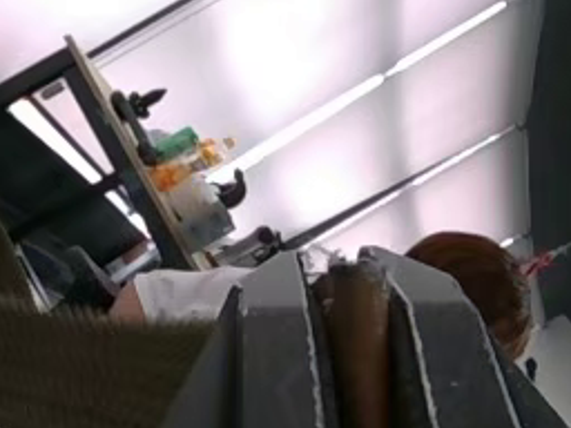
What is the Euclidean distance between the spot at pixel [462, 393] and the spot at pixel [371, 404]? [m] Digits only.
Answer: 0.008
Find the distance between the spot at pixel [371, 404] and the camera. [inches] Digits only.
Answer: 2.9
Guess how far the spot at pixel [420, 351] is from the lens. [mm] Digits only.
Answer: 73
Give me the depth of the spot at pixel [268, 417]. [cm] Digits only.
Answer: 6.6
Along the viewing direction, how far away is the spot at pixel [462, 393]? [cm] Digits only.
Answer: 6.9
